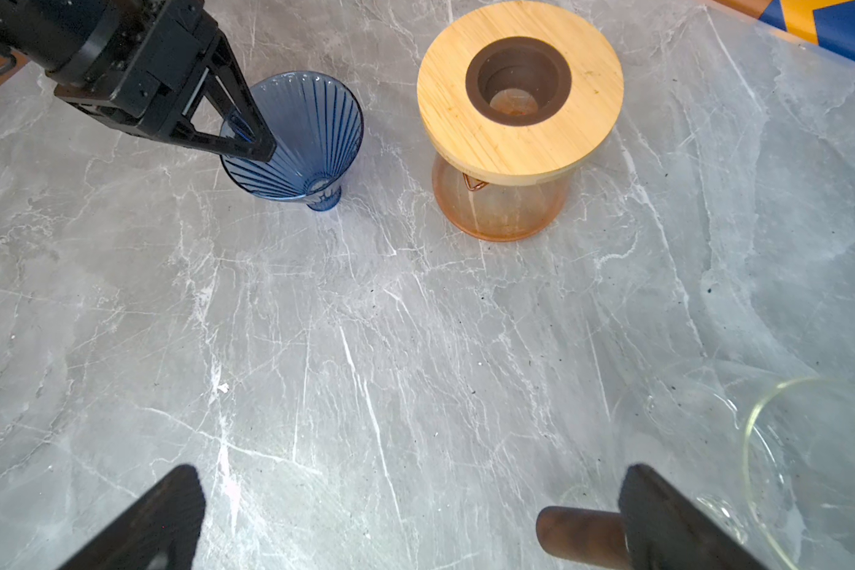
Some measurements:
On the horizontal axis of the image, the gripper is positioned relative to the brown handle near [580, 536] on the left.
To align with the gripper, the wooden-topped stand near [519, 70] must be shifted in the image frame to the left.
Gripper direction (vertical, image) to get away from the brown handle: up.
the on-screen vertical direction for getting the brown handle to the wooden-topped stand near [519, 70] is up
